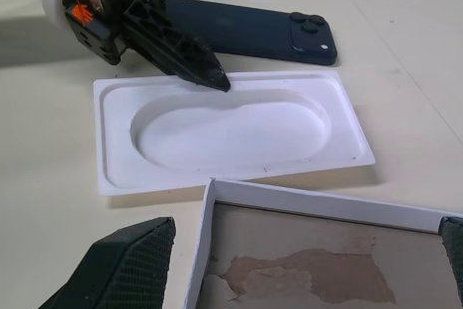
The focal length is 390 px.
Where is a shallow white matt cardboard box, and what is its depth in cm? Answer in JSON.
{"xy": [246, 194], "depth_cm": 23.5}
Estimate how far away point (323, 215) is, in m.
0.242
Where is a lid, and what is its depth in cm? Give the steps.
Pixel: (170, 134)
Edge pixels: (97, 138), (356, 118)
Size in pixels = √((356 - 97)² + (138 - 118)²) = 260 px
Physical size ≈ 18.2 cm
Distance = focal length × physical size / size in pixels = 390 × 18.2 / 260 = 27.3 cm
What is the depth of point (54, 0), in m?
0.243
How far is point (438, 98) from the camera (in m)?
0.344
